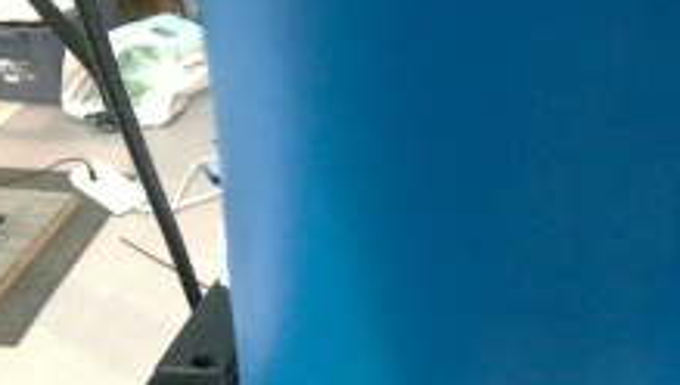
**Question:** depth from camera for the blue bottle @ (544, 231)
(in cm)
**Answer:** 4 centimetres

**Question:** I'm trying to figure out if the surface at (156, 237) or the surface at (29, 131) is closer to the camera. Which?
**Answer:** The surface at (156, 237)

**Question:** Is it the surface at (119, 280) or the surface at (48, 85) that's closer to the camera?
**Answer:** The surface at (119, 280)

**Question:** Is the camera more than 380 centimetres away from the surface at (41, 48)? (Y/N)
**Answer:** N

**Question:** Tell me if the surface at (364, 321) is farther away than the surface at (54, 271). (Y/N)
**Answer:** N

